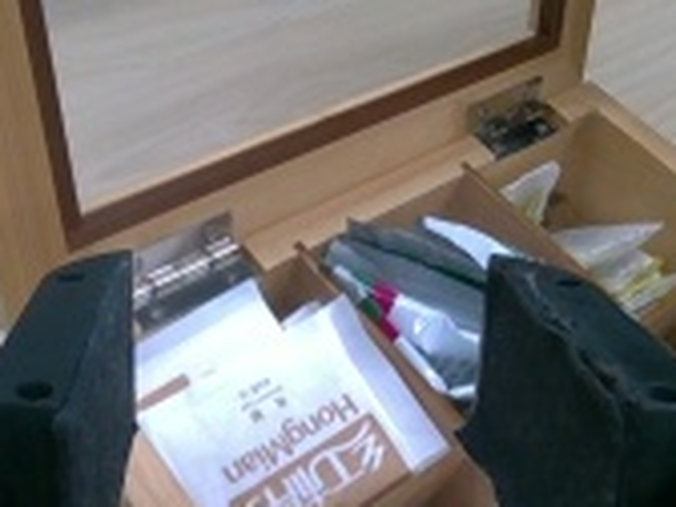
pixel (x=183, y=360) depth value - 0.217 m.
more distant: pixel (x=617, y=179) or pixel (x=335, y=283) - Pixel (x=617, y=179).
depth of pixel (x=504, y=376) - 0.102 m.
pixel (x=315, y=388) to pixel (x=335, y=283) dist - 0.030 m.
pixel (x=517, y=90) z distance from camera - 0.305 m.
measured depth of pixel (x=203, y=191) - 0.226 m.
